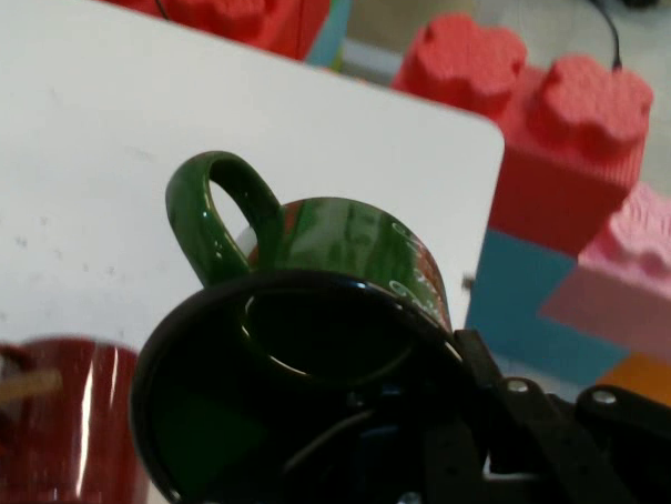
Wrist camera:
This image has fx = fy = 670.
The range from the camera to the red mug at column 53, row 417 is 337 millimetres.
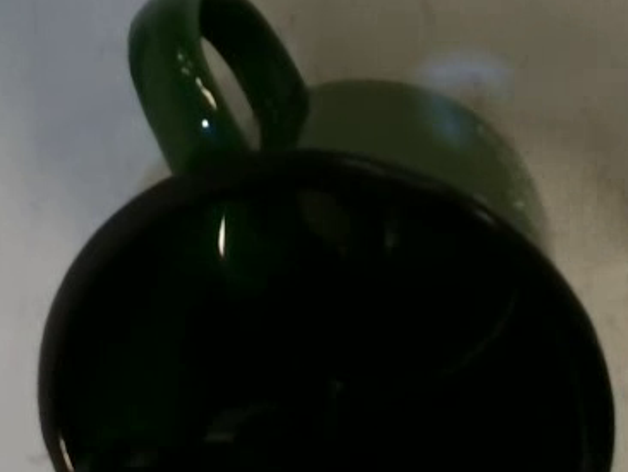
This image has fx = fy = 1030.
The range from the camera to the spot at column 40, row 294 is 247 millimetres.
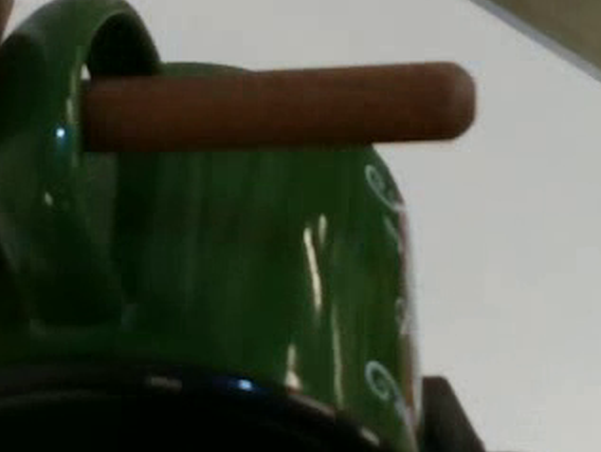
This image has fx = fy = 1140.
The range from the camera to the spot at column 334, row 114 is 129 millimetres.
